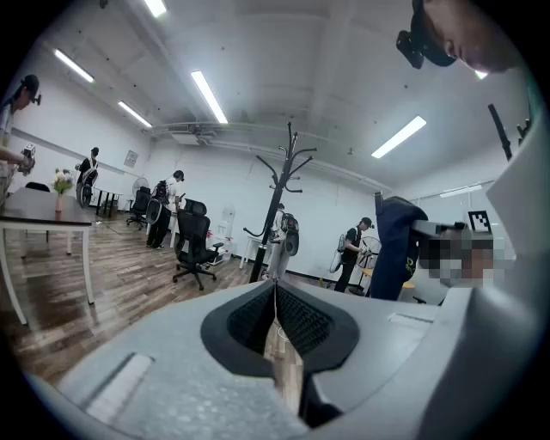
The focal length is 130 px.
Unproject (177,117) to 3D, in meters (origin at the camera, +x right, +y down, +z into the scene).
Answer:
(-2.929, -3.063, 2.794)

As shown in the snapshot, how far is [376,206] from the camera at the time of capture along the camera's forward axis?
0.919 ft

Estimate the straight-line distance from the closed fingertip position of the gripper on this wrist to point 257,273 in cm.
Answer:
77.0

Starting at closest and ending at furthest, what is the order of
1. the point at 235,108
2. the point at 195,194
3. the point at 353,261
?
1. the point at 353,261
2. the point at 235,108
3. the point at 195,194

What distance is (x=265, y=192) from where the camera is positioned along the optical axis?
3377 millimetres

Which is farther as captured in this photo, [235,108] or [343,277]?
[235,108]

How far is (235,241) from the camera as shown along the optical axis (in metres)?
3.31

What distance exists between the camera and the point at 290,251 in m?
2.25

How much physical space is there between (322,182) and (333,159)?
69.2cm

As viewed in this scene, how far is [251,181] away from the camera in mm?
3417

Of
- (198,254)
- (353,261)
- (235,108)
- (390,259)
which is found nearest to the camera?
(390,259)

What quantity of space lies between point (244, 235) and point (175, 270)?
1828 mm

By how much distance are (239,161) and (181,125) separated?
2.01 metres

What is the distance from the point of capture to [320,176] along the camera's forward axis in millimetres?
3353

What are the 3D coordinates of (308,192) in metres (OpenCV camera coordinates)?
(0.928, -0.683, 3.332)

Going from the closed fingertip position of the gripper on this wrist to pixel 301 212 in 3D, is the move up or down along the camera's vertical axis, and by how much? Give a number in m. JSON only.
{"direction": "up", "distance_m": 0.186}

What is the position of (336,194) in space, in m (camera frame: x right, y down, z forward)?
(1.698, -0.630, 3.296)

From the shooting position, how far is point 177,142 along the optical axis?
3.65m

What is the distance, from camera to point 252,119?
2925 mm

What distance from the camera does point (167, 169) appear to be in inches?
141.12

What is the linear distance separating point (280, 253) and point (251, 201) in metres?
1.64

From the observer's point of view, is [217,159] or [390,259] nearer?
[390,259]

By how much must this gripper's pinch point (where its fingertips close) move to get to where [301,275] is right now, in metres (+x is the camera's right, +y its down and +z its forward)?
(0.707, 1.459, 3.081)

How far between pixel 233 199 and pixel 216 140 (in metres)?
1.71

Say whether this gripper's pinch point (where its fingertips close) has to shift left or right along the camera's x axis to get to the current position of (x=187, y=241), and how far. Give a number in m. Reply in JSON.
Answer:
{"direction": "left", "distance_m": 1.124}

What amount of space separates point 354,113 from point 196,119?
4044mm

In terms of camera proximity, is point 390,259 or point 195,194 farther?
point 195,194
